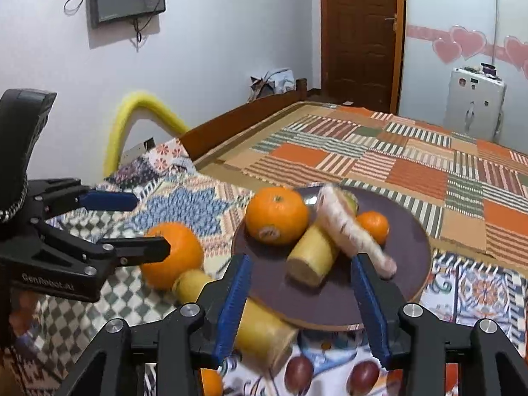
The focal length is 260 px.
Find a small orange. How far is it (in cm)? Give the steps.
Position in the image: (373, 222)
Edge pixels: (364, 212), (387, 236)
Span in the image = √((387 − 364)² + (236 − 212)²) = 33 px
Real span ≈ 3.3 cm
Distance = focal length × real span ÷ span in the image = 260 × 3.3 ÷ 33 = 26.0 cm
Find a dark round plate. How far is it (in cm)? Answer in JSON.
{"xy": [326, 309], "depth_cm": 19.8}
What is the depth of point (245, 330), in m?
0.162
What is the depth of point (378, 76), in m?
2.355
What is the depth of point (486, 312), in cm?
18.7
